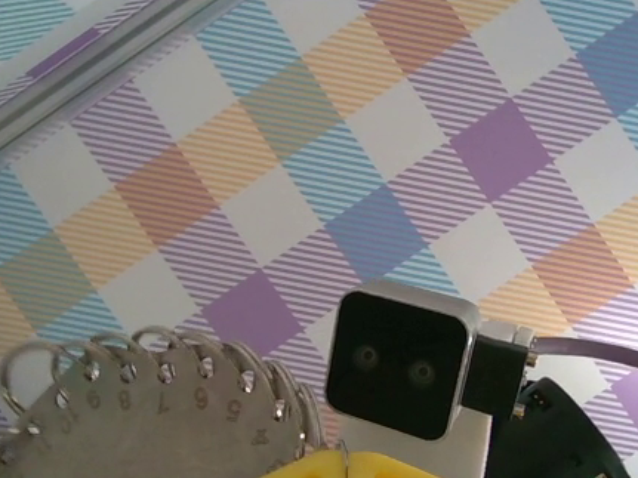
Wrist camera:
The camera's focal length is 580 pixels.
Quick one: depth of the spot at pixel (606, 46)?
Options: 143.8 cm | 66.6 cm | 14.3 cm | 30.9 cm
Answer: 66.6 cm
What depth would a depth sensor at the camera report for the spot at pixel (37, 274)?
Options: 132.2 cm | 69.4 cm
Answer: 69.4 cm
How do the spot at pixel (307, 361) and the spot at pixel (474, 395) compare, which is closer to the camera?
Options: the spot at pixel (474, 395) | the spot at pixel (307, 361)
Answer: the spot at pixel (474, 395)
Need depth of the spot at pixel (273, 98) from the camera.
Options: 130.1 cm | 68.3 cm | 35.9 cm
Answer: 68.3 cm
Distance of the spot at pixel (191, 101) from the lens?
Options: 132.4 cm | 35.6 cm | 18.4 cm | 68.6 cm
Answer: 68.6 cm
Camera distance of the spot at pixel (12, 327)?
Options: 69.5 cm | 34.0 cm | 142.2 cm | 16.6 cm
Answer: 69.5 cm
